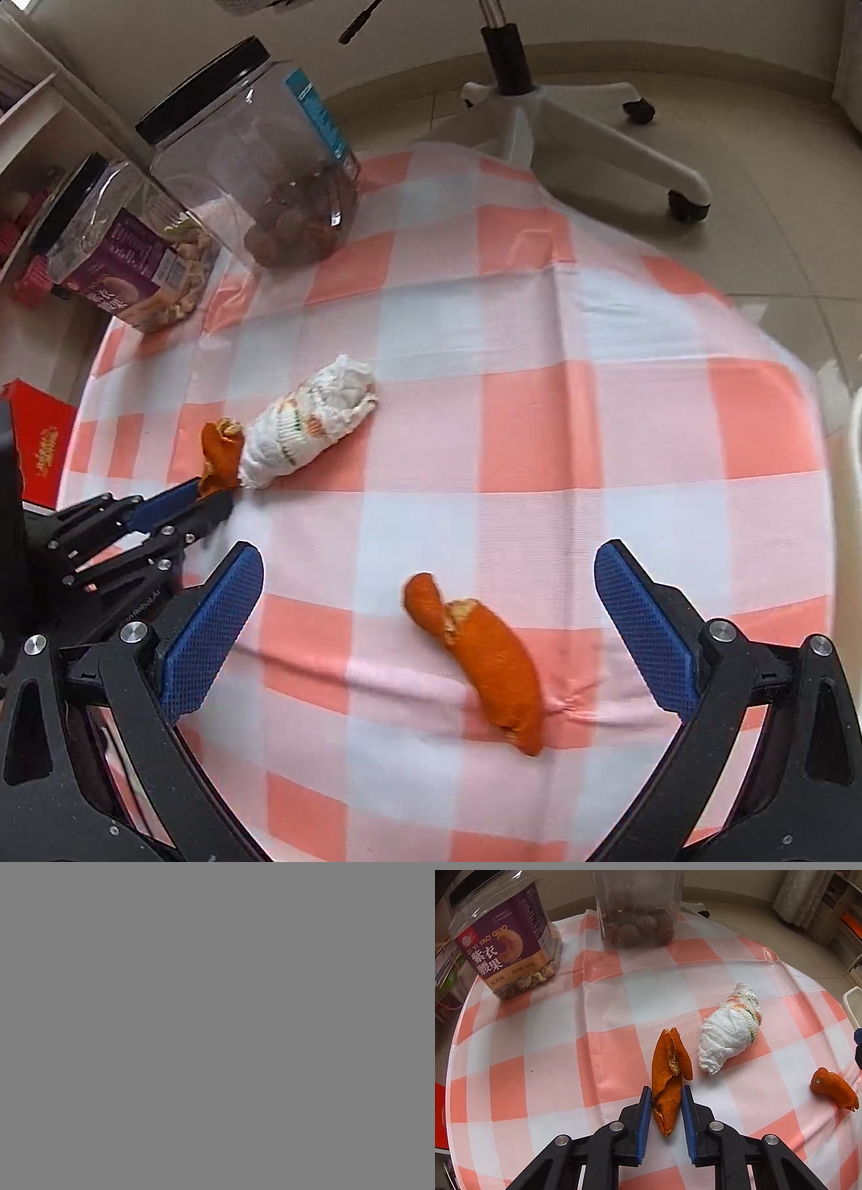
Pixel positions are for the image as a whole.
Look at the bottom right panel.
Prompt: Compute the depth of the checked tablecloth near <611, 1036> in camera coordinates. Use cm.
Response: 13.8 centimeters.

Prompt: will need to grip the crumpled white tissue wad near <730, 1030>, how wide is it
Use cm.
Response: 3.6 centimeters.

